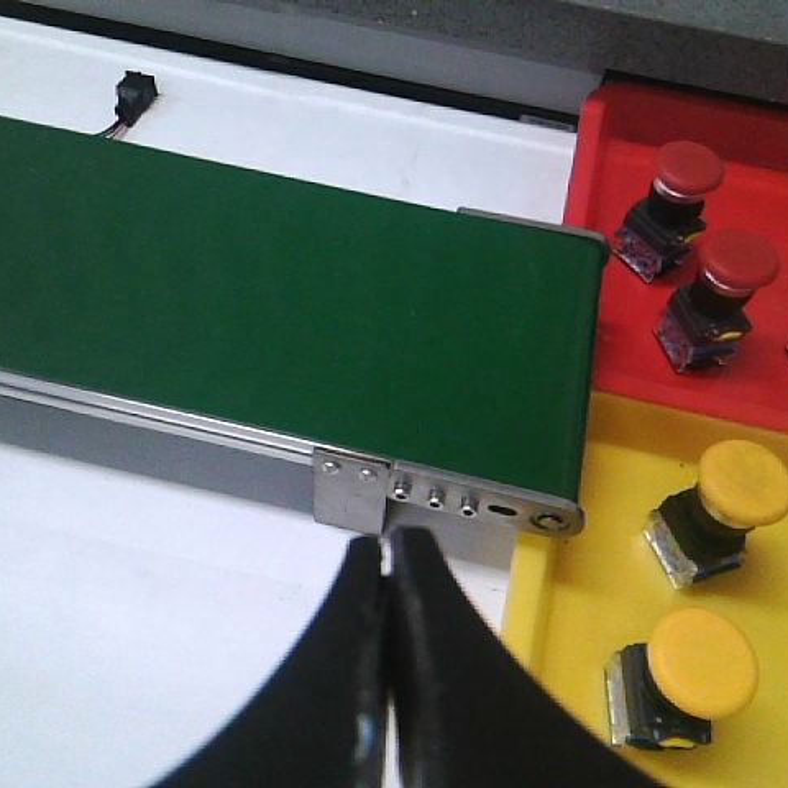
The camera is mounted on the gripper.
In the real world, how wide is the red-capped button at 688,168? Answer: Around 3.5 cm, I'd say.
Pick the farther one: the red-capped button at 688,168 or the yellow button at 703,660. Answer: Looks like the red-capped button.
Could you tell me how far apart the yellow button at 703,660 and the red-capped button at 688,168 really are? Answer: I get 25.9 cm.
